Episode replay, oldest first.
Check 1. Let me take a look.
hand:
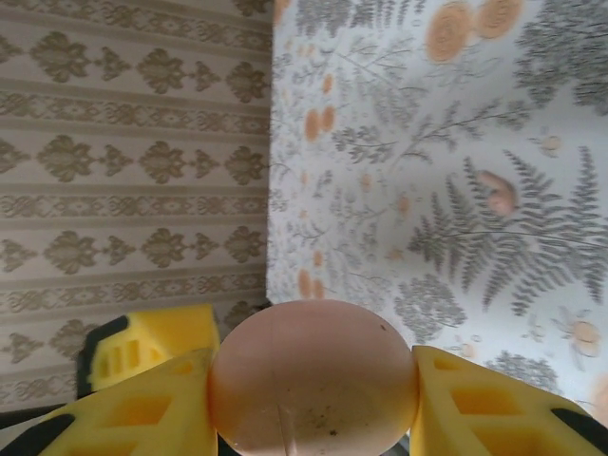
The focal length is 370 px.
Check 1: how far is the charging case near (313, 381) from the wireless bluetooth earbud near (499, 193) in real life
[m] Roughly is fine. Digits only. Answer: 0.20
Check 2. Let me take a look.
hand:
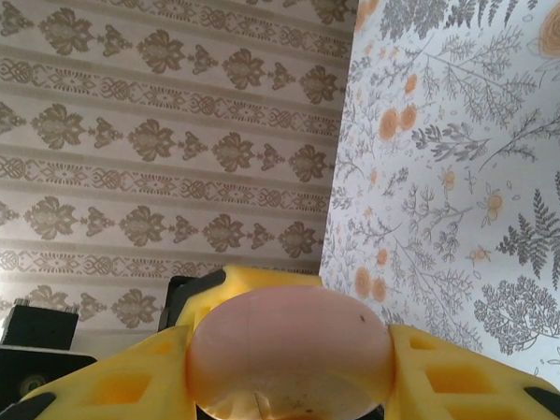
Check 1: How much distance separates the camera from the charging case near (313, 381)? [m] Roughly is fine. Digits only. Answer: 0.07
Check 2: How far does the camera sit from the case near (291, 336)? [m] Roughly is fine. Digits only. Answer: 0.07
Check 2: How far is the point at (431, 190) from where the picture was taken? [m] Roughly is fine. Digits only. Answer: 0.36
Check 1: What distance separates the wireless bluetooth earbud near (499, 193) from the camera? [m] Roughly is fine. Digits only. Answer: 0.23
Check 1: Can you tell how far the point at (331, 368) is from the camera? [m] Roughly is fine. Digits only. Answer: 0.07
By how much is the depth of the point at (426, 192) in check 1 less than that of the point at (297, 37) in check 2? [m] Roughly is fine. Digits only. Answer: 0.35
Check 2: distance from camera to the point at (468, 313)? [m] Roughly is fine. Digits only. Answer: 0.30
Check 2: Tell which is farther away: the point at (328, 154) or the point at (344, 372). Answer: point at (328, 154)
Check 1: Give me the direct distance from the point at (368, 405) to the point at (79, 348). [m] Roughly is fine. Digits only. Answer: 0.65
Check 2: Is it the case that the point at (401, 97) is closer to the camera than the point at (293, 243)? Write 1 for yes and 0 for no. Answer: 1
